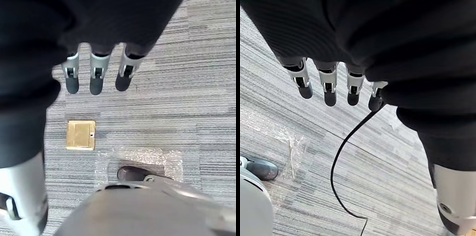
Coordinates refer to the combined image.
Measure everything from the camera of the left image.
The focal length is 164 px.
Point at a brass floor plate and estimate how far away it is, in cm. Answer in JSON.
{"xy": [80, 135], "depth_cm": 62.1}
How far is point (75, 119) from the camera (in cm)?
64.4
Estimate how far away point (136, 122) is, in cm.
59.8
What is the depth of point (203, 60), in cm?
59.3
